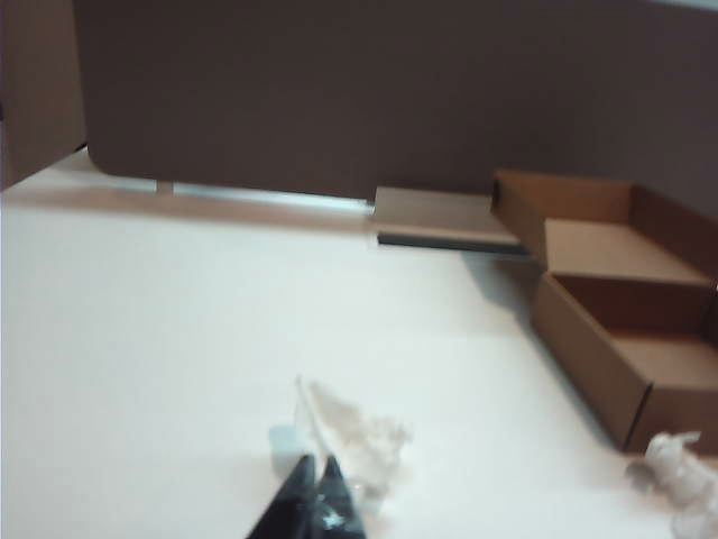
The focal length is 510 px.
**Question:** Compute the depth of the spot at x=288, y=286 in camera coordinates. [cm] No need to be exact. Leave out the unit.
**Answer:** 55

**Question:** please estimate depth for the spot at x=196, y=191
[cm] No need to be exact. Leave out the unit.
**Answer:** 81

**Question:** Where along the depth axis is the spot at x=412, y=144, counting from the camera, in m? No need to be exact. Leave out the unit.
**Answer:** 0.76

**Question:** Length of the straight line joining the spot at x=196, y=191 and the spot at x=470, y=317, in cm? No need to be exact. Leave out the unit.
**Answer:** 49

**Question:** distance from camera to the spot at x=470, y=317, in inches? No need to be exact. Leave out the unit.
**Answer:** 21

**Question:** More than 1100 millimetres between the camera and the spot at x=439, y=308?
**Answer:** nope

